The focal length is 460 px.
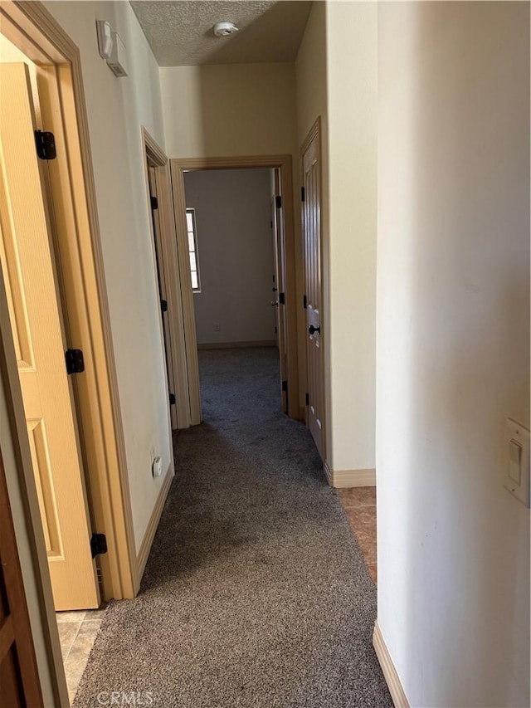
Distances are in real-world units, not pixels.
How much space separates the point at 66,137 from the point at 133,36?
1375mm

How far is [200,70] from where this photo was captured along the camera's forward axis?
11.1 ft

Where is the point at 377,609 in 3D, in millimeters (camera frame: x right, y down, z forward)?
(427, 977, 1766)

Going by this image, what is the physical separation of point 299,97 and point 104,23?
5.69ft

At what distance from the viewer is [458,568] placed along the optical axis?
0.94 m

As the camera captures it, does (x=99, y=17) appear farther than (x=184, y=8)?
No

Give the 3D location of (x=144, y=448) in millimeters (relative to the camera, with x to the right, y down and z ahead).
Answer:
(-614, 481, 2350)

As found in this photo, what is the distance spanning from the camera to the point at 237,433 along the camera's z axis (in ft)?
12.3

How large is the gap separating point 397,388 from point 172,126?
3013 mm

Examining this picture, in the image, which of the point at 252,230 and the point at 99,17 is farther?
the point at 252,230

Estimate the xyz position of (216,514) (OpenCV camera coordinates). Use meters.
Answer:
(-0.27, 0.90, 2.59)

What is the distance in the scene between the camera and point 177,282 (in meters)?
3.64

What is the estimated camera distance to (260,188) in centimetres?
675

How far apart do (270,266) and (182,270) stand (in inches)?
138

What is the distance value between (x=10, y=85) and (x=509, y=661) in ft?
6.49

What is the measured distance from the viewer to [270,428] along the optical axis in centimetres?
382

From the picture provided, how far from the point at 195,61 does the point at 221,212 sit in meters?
3.53

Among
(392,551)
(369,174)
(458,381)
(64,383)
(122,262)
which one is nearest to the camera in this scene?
(458,381)

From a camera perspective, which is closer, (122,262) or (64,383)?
(64,383)

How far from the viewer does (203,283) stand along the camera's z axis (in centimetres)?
705

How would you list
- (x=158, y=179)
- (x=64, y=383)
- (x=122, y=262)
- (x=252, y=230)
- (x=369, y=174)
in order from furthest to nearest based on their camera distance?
(x=252, y=230), (x=158, y=179), (x=369, y=174), (x=122, y=262), (x=64, y=383)

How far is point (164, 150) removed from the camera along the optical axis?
11.3ft

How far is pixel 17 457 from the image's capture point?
106 centimetres
